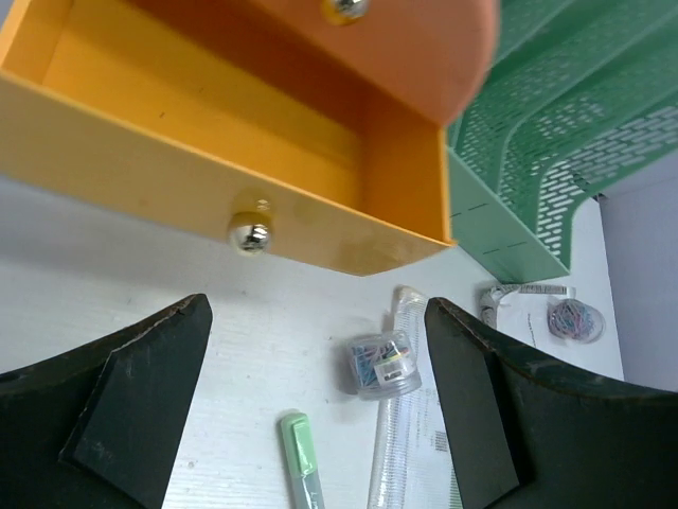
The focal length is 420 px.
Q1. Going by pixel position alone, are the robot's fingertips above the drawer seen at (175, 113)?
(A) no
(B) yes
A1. A

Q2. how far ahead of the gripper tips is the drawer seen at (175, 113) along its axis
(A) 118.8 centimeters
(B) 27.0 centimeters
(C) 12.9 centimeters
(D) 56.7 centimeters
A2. C

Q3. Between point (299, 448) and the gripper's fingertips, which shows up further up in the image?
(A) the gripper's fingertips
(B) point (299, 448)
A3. A

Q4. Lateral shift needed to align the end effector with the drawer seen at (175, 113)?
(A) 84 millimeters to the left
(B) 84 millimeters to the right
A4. A

